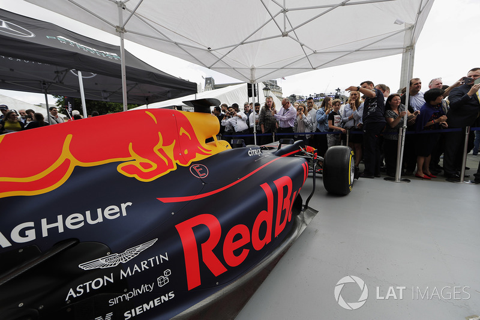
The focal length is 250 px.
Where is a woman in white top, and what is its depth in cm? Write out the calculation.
Position in the image: (354, 125)
Edges: (352, 90), (357, 174)
Span in pixels = sqrt((357 - 352)^2 + (174 - 90)^2) = 84 px
Physical span ≈ 163.7 cm
Distance from the camera = focal length * physical span / span in pixels = 250 * 163.7 / 84 = 487.2 cm
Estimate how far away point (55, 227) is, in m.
1.48
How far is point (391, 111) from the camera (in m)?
4.22
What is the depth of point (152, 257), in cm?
152.4
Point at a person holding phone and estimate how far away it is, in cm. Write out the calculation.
Position in the image: (428, 123)
Edges: (421, 178), (435, 87)
Span in pixels = sqrt((435 - 421)^2 + (178 - 87)^2) = 92 px
Physical span ≈ 152.4 cm
Distance from the camera = focal length * physical span / span in pixels = 250 * 152.4 / 92 = 414.1 cm
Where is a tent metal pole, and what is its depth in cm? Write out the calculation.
Position in the image: (405, 117)
Edges: (397, 182), (410, 47)
Span in pixels = sqrt((410 - 397)^2 + (182 - 47)^2) = 136 px
Physical span ≈ 221.0 cm
Distance from the camera = focal length * physical span / span in pixels = 250 * 221.0 / 136 = 406.2 cm
